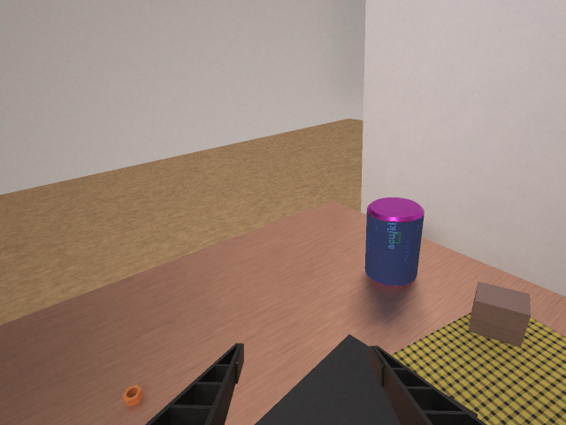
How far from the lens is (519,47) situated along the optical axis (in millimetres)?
460

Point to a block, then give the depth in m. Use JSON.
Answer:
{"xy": [500, 313], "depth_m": 0.343}

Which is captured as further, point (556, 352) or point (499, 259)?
point (499, 259)

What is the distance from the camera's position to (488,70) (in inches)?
19.72

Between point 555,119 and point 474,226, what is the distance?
8.45 inches

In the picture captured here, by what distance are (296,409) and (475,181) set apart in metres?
0.502

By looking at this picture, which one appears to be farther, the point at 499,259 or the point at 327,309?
the point at 499,259

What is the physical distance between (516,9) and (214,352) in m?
0.612

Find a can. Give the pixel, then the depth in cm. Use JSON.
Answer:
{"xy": [393, 241], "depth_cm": 41.8}

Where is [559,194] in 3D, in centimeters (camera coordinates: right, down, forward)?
(40.9, -2.7, 47.4)

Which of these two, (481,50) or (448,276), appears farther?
(481,50)

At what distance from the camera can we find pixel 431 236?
0.682m

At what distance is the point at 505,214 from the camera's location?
545 mm

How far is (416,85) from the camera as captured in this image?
0.607m

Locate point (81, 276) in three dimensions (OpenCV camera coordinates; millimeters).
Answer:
(-1230, 392, 1955)

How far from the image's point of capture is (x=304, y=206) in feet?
8.597

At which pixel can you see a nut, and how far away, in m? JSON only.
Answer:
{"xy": [133, 398], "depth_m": 0.320}

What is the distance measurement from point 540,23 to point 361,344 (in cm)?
48.7

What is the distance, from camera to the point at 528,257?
53.5 centimetres

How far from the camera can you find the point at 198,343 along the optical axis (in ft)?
1.277
